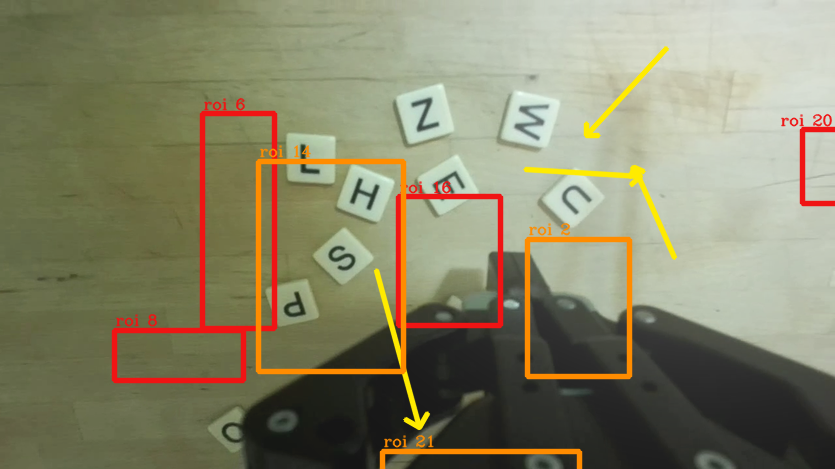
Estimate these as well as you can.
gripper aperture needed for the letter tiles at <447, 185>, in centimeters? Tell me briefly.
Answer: Something like 2.0 centimeters.
